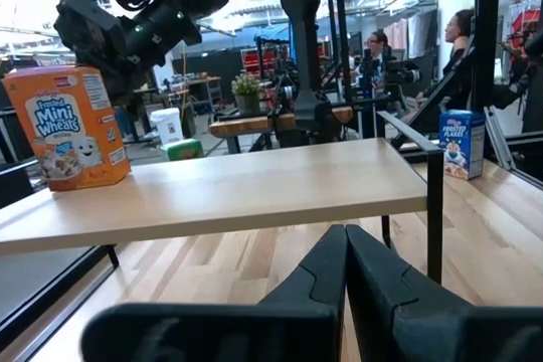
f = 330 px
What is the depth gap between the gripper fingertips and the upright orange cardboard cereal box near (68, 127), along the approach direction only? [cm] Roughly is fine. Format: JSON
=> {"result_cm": 23}
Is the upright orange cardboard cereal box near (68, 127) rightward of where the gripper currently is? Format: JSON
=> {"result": false}
